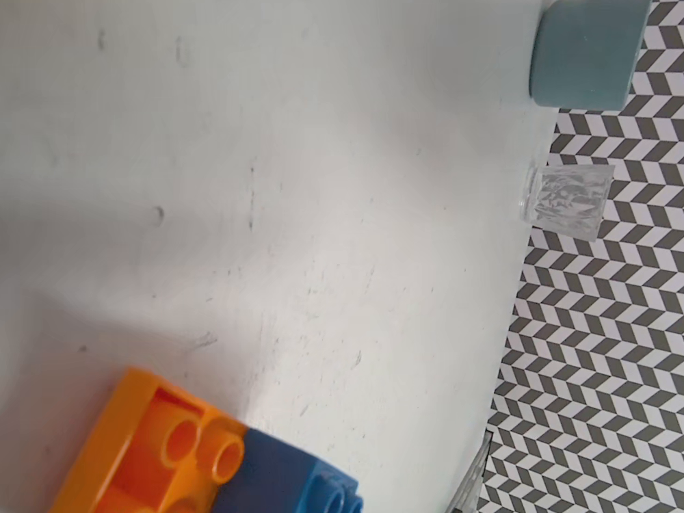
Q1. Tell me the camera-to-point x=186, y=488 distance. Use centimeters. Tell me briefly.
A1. Roughly 9.0 cm from the viewpoint.

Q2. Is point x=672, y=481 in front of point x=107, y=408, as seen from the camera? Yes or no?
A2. no

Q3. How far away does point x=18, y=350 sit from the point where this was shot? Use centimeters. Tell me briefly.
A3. It's roughly 7.1 cm from the lens.

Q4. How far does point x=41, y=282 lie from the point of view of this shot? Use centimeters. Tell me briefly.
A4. The depth is 7.3 cm.

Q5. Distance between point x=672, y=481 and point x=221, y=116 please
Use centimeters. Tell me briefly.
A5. roughly 75.2 cm

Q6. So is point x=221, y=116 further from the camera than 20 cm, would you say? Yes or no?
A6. no

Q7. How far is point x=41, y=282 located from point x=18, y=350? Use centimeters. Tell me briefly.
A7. Best guess: 1.1 cm.

